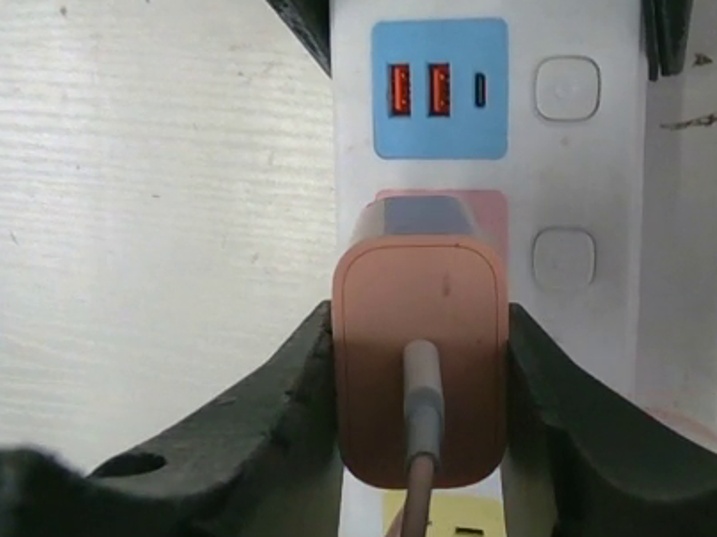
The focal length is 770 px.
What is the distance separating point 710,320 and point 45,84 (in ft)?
0.694

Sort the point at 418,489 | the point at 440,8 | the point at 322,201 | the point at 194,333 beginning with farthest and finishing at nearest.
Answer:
1. the point at 194,333
2. the point at 322,201
3. the point at 440,8
4. the point at 418,489

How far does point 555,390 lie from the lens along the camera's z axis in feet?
0.320

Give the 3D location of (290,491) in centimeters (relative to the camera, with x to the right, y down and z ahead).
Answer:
(-0.8, 2.6, 9.1)

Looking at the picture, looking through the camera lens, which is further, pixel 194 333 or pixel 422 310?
pixel 194 333

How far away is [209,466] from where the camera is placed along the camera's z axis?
0.076 metres

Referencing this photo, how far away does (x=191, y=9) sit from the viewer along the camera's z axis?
227mm

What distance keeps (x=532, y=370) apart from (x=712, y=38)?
0.130m

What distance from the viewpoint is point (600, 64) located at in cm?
17.2

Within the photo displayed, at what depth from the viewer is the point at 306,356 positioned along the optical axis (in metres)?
0.114

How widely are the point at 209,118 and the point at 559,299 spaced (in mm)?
118

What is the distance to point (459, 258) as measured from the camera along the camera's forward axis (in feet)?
0.373

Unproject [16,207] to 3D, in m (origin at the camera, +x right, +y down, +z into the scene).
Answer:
(-0.110, -0.020, 0.260)

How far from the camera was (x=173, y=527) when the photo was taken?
0.169 ft

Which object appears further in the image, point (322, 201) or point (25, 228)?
point (25, 228)

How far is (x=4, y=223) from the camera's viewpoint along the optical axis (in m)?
0.262

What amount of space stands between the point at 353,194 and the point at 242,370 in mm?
82

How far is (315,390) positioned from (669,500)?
69 mm

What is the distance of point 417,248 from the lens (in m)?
0.114

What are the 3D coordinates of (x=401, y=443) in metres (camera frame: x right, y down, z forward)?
(0.007, 0.027, 0.119)

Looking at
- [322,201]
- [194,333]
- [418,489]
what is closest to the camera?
[418,489]

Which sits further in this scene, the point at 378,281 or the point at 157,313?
the point at 157,313
